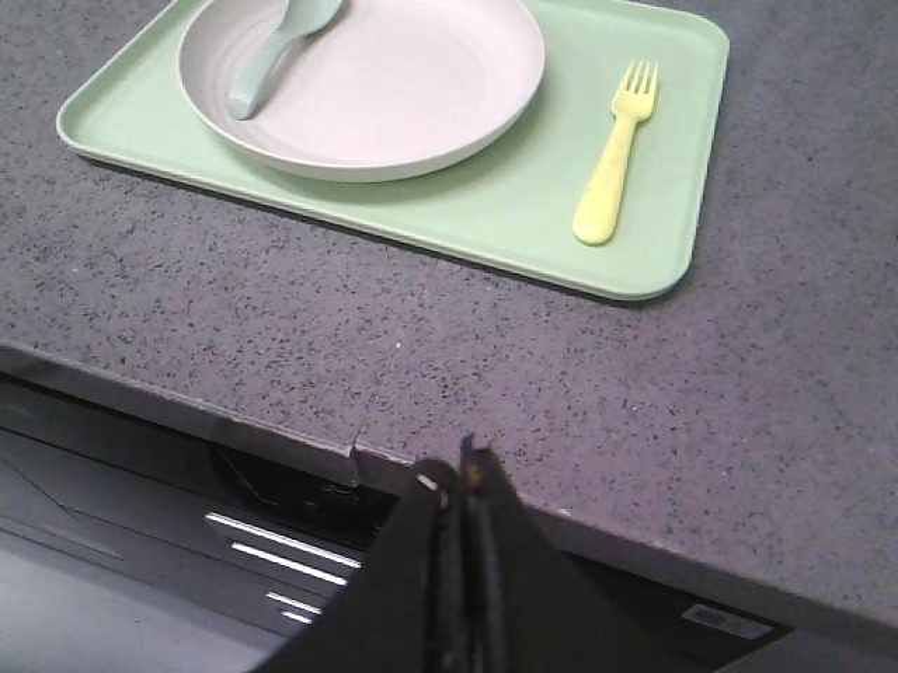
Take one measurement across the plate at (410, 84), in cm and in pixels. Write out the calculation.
True span ≈ 20.7 cm
Edges: (183, 91), (535, 91)
Apparent span = 535 - 183 = 352 px
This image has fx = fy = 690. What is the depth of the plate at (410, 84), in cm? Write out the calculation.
Depth = focal length × true span / apparent span = 690 × 20.7 / 352 = 40.6 cm
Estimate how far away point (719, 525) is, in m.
0.291
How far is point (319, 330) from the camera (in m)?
0.345
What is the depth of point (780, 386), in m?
0.331
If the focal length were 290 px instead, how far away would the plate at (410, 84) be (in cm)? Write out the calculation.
Depth = focal length × true span / apparent span = 290 × 20.7 / 352 = 17.1 cm
